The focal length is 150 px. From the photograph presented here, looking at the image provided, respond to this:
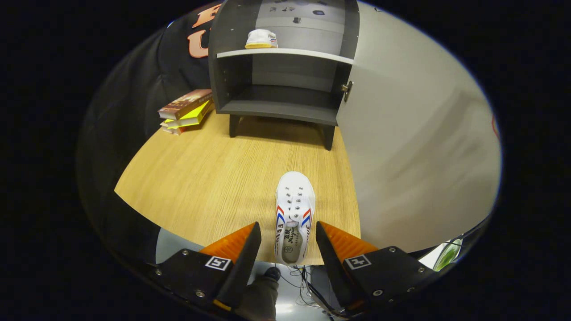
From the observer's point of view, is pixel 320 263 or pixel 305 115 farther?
pixel 305 115

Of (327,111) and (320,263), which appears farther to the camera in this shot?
(327,111)

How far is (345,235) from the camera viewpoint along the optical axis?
4.22 inches

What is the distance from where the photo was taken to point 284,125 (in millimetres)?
499

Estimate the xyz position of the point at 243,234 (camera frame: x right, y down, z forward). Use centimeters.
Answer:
(-4.1, 7.1, 11.5)

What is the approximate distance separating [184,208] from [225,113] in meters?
0.308

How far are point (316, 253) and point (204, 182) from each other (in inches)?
13.01

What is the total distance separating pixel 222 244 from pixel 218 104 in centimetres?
37.5

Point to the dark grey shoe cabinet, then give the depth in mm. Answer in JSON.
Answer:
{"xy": [281, 67], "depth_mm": 472}

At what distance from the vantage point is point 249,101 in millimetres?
393

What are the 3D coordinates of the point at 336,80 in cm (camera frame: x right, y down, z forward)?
(18.8, -39.3, 46.1)

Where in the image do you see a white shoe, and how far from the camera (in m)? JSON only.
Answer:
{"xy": [294, 209], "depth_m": 0.262}

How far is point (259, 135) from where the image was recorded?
1.494ft

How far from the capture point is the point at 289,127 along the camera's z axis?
1.609 ft

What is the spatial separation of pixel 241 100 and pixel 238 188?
0.982 ft

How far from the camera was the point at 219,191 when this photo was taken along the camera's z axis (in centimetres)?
32.6

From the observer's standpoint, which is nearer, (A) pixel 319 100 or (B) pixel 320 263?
(B) pixel 320 263

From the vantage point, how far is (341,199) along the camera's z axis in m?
0.335

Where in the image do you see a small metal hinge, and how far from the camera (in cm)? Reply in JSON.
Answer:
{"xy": [347, 89], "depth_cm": 26.6}

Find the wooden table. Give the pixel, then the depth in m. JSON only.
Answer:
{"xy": [200, 178], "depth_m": 0.341}

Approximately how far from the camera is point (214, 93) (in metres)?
0.296
